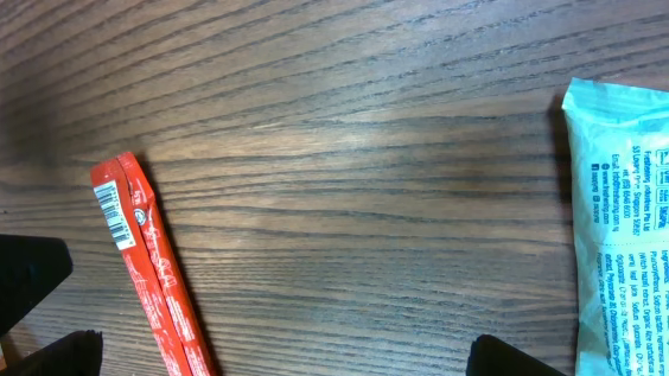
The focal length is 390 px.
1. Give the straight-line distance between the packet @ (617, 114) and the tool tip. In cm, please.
Around 10.7 centimeters.
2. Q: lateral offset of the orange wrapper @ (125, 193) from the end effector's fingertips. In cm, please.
Left: 7.4 centimeters.
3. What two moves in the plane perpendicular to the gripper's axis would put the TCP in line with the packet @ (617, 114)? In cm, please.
Right: 8.8 centimeters; up: 5.3 centimeters.
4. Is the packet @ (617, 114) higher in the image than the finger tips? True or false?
True.
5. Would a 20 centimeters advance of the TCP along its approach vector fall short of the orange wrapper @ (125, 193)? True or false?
False.
